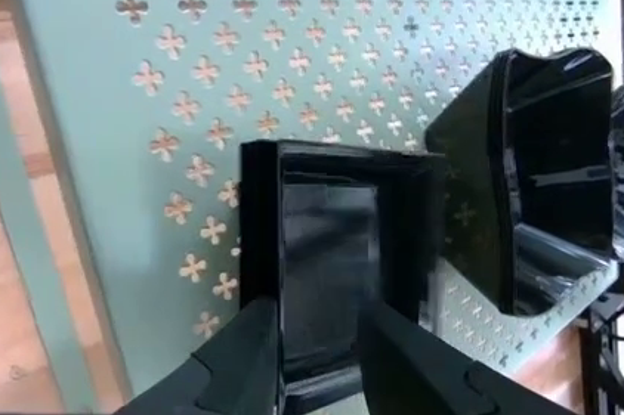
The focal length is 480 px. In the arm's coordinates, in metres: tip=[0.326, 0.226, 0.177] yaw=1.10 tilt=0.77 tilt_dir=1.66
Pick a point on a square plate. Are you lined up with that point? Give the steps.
Square plate: pixel (333, 222)
Where the gripper would land if lowered vertically: (89, 285)
Gap right in the picture ≈ 0.019 m
Gap up in the picture ≈ 0.025 m
Picture right, in the arm's axes = (cos(yaw), sin(yaw)) = (cos(1.10), sin(1.10)) = (0.454, 0.891)
Picture up, in the arm's axes = (-sin(yaw), cos(yaw)) = (-0.891, 0.454)
Move = gap right × picture right + gap up × picture up = 0.019 × (0.454, 0.891) + 0.025 × (-0.891, 0.454) = (-0.014, 0.028) m
New position = tip + move = (0.326, 0.226) + (-0.014, 0.028) = (0.312, 0.254) m
Distance to move = √((-0.014)² + 0.028²) = 0.031 m
Lined up (within 0.02 m)? 0.031 ≥ 0.02, so no
